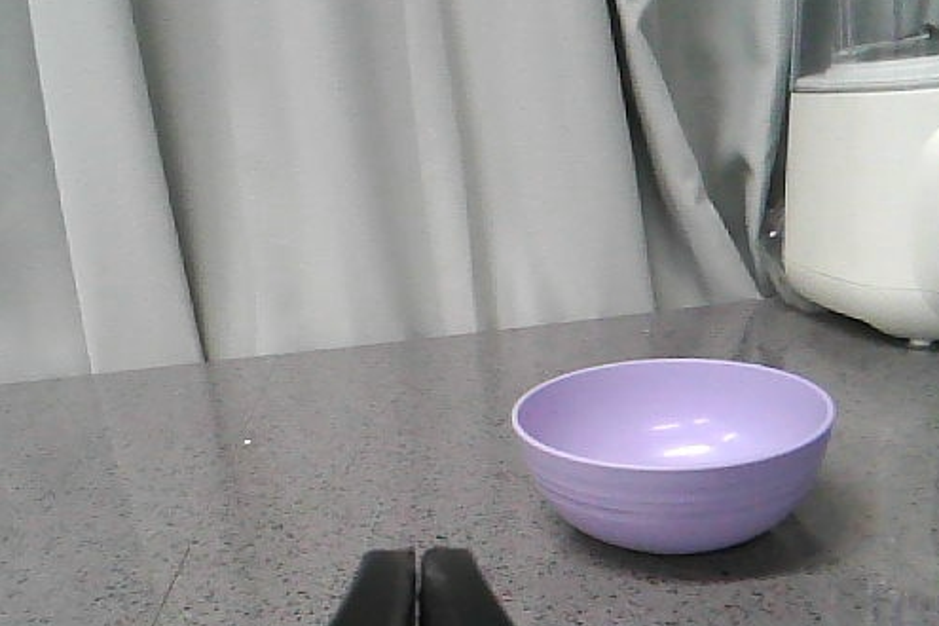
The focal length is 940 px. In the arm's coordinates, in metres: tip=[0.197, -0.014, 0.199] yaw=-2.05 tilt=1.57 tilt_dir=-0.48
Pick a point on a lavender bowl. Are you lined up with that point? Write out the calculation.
Lavender bowl: at (718, 423)
Going straight down, the gripper lands: below the image
Gap right in the image ≈ 0.146 m
Gap up in the image ≈ 0.332 m
Image right, in the arm's axes = (cos(yaw), sin(yaw)) = (cos(-2.05), sin(-2.05)) = (-0.461, -0.887)
Image up, in the arm's axes = (-sin(yaw), cos(yaw)) = (0.887, -0.461)
Move = gap right * image right + gap up * image up = 0.146 * (-0.461, -0.887) + 0.332 * (0.887, -0.461) = (0.227, -0.283) m
Goal = tip + move = (0.197, -0.014) + (0.227, -0.283) = (0.424, -0.297) m
Length of the move = sqrt(0.227^2 + (-0.283)^2) = 0.363 m
Lined up (within 0.02 m)? 0.363 >= 0.02, so no
